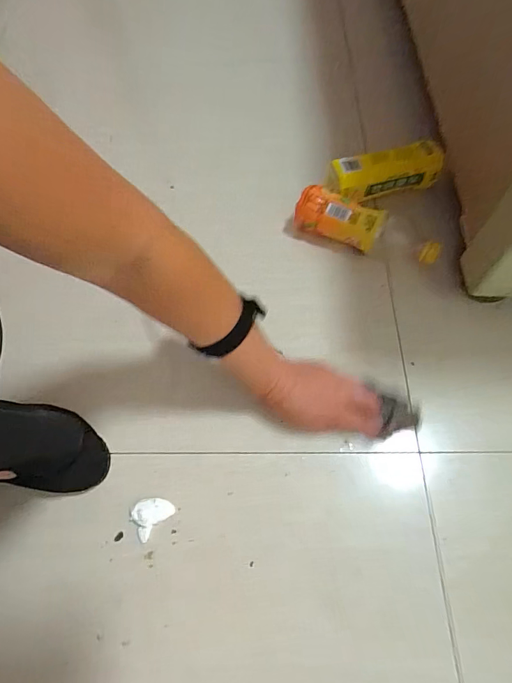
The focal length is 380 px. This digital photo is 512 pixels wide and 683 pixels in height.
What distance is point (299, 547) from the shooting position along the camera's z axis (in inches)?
16.16

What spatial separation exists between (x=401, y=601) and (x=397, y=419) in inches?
7.20

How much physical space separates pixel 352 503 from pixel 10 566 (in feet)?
1.256

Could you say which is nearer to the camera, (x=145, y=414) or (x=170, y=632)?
(x=170, y=632)

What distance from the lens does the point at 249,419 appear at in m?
0.472

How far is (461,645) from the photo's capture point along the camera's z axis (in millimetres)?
363

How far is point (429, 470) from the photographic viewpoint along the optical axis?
1.424 feet

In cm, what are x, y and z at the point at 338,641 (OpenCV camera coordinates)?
(8.1, 29.3, 37.2)

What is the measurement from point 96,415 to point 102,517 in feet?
0.395

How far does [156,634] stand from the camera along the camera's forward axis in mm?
381

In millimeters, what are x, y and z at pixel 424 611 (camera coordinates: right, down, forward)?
(166, 266, 375)

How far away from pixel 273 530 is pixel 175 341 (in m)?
0.267

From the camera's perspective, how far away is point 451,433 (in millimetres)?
451

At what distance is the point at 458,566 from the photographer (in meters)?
0.393

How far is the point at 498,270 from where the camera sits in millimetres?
425

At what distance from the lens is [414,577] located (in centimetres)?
38.9

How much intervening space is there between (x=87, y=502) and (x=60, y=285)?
280mm

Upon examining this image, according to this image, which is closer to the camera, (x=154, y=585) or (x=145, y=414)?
(x=154, y=585)

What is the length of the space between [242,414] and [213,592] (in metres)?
0.189

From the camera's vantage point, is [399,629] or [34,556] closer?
[399,629]

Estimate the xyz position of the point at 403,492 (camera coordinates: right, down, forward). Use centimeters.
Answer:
(16.5, 16.9, 42.6)
